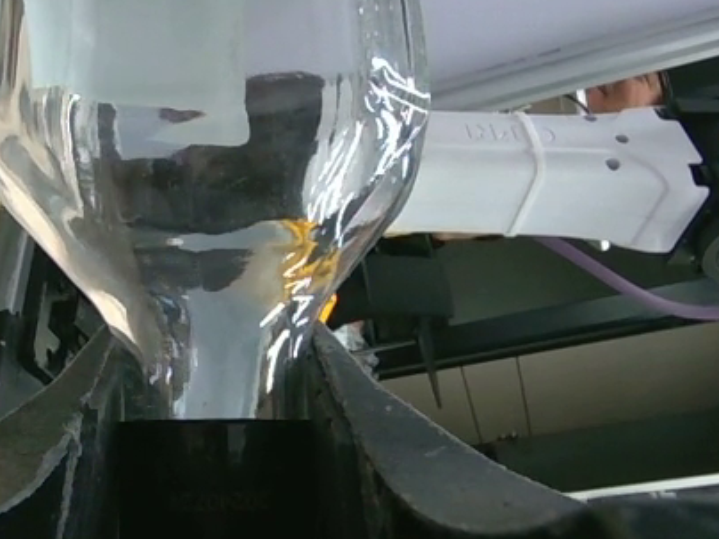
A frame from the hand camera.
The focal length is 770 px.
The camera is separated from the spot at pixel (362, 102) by 10 cm.
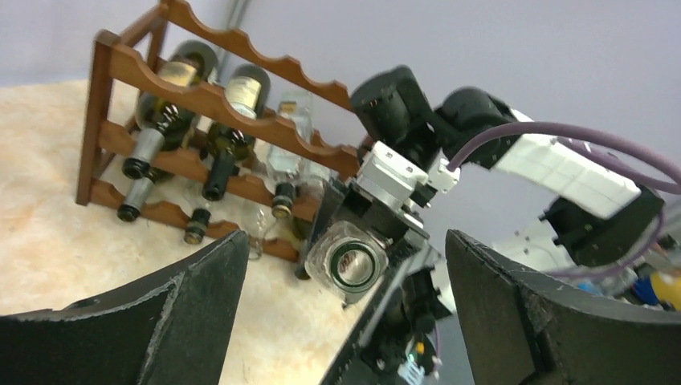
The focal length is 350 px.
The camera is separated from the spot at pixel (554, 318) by 7 cm.
